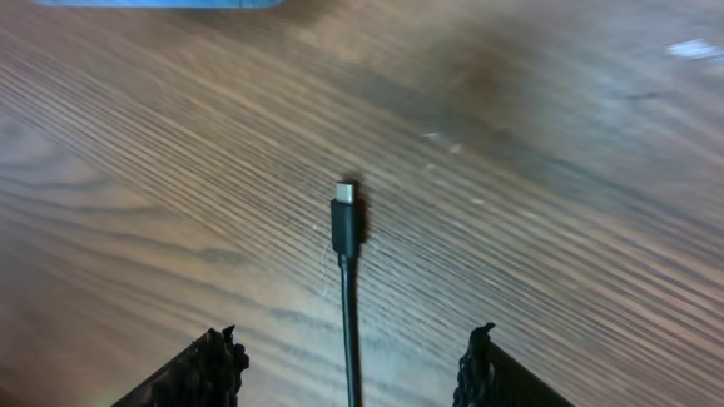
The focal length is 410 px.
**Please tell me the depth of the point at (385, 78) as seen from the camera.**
13.9 cm

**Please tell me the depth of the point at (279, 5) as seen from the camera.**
14.5 cm

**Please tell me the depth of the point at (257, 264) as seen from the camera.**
17.3 cm

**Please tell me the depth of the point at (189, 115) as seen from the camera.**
16.6 cm

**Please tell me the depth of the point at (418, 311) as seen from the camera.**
15.5 cm

